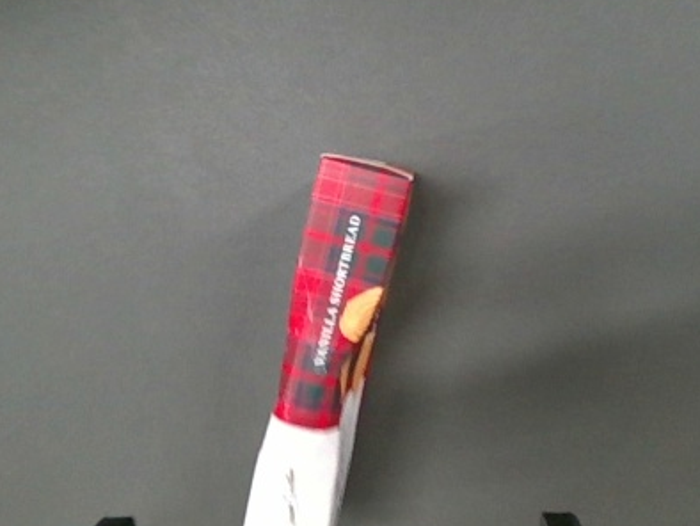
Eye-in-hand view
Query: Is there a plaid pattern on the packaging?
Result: Yes, part of the packaging has a plaid pattern.
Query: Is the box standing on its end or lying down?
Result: Lying down
Query: Which is the far one, the box located at 338,352 or the point at 217,285?
Result: the point at 217,285
Query: How far is it from the point at 134,331 over to the point at 116,423? Roughly is fine.
Result: about 6 centimeters
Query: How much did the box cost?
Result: The photo doesn't show the price, so I can't tell.
